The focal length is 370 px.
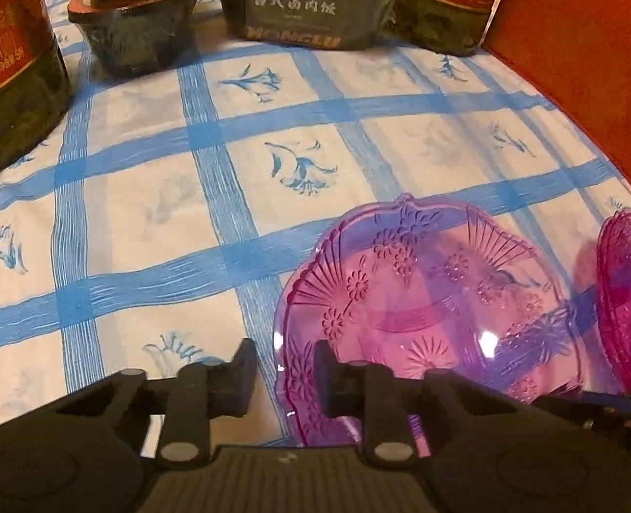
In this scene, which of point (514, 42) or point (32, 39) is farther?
point (514, 42)

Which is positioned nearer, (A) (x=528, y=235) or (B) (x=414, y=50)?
(A) (x=528, y=235)

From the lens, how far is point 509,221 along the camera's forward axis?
0.848 feet

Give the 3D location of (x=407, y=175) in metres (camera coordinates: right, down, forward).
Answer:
(0.069, -0.060, 0.264)

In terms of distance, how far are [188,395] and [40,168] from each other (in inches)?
10.34

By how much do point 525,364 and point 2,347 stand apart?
335 mm

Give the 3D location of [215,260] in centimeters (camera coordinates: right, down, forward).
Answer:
(-5.9, 0.2, 21.0)

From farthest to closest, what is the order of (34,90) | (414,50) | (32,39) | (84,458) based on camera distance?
(414,50)
(34,90)
(32,39)
(84,458)

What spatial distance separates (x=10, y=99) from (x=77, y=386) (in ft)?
0.758

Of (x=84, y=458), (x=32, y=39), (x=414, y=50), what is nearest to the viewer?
(x=84, y=458)

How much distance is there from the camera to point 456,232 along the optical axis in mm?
218

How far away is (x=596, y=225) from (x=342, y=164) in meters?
0.258

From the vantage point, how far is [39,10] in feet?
0.609

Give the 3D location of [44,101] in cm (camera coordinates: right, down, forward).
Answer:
(-23.1, -13.6, 23.1)

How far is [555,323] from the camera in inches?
8.53

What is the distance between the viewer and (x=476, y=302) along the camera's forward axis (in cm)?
21.7

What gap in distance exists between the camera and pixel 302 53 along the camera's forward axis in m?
0.331

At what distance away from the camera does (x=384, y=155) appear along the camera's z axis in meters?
0.271

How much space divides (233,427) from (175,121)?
0.228 metres

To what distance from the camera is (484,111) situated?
32.9cm

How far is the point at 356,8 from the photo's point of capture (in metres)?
0.294

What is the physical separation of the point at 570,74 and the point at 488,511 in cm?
49.5

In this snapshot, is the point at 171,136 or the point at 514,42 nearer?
the point at 171,136
